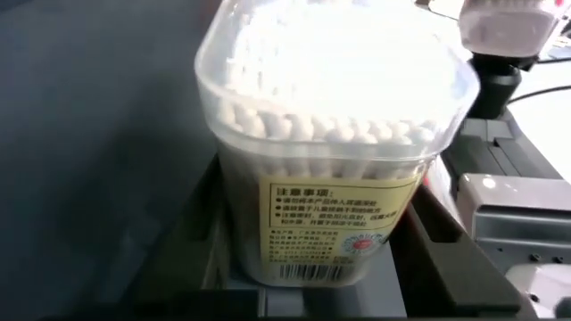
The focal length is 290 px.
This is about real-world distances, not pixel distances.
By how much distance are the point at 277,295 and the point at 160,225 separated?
0.192 ft

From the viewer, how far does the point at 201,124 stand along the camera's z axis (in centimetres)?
17.2

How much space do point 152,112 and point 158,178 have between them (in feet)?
0.171

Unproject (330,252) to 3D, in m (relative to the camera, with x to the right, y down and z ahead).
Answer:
(0.015, 0.027, 0.090)

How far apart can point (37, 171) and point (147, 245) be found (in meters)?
0.066

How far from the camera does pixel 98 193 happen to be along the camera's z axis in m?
0.130

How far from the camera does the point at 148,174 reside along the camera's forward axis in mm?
142

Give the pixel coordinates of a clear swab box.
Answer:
[330,152]

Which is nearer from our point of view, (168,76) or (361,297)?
(361,297)

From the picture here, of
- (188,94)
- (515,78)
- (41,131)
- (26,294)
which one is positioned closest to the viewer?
(26,294)

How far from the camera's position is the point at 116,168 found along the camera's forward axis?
14.1 cm

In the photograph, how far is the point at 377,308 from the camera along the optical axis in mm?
109

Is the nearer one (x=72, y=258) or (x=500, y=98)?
(x=72, y=258)

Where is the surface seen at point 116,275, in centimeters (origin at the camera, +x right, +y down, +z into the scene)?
(-6.3, 4.1, 10.8)

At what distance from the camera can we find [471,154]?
1.152 feet

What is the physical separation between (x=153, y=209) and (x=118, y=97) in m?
0.088

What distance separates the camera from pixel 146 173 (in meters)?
0.142

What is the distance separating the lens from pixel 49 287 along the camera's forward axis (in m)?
0.102
